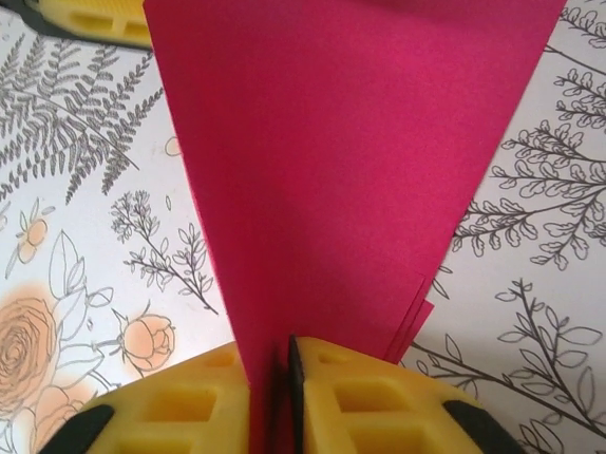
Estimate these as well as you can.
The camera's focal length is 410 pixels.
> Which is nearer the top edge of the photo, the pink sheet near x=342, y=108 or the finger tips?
The pink sheet near x=342, y=108
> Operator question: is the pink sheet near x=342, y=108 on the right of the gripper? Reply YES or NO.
YES
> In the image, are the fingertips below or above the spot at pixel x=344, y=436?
Above
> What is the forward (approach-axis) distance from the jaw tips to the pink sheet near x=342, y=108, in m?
Roughly 0.047 m
